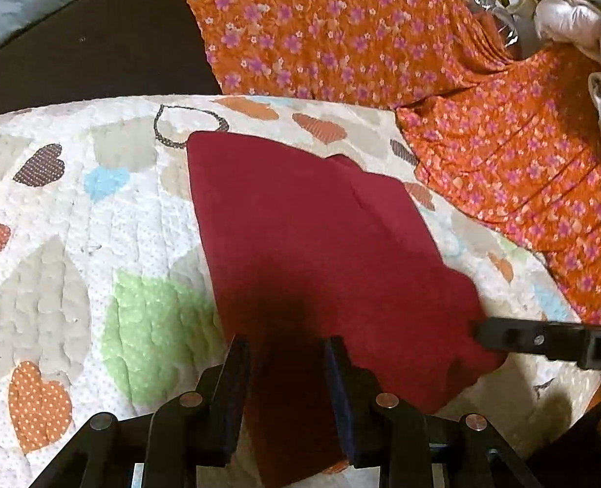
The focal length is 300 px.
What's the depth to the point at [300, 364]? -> 139mm or so.
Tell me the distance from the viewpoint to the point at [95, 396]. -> Somewhere near 131mm.
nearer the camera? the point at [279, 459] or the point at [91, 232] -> The point at [279, 459] sits closer.
